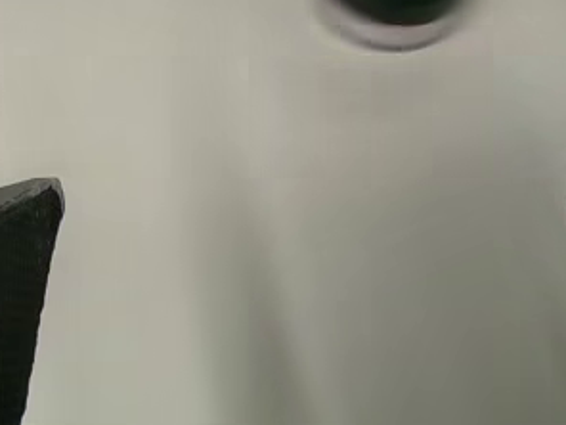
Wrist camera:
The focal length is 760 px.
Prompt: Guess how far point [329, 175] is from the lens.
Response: 0.221 m

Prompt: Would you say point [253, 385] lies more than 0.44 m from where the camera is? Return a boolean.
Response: false

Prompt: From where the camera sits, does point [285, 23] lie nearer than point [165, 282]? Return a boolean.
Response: false

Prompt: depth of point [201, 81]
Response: 0.231 m

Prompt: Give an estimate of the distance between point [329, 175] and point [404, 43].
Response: 0.053 m

